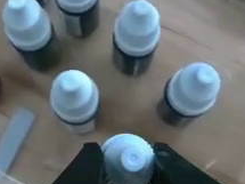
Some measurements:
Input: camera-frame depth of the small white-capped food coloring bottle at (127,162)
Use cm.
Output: 9.5 cm
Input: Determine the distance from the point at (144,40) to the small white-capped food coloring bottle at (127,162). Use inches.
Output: 2.4 in
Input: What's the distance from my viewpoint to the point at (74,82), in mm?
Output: 126 mm
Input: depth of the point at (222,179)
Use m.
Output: 0.168 m
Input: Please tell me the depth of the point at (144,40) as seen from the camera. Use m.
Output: 0.143 m
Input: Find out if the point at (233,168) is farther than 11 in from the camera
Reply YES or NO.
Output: NO
